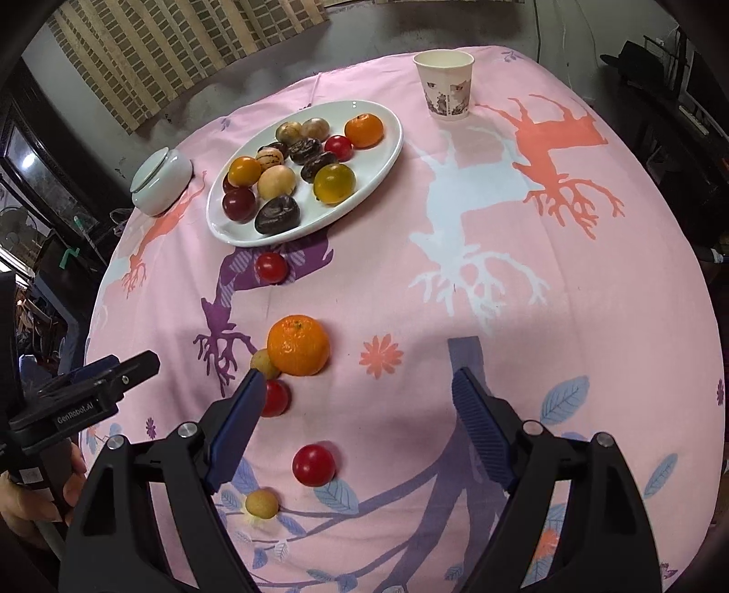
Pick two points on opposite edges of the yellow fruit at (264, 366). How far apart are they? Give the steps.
True size: about 2.4 cm
Edge pixels: (255, 353), (272, 379)
Apparent size = sqrt((272 - 255)^2 + (379 - 353)^2) = 31 px
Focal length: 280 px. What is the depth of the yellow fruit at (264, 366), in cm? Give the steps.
Distance from the camera = focal length * true size / apparent size = 280 * 2.4 / 31 = 21.7 cm
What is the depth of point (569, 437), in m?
0.14
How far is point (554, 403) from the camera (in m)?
0.15
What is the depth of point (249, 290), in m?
0.26
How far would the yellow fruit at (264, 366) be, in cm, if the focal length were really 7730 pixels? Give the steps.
Distance from the camera = focal length * true size / apparent size = 7730 * 2.4 / 31 = 598.5 cm
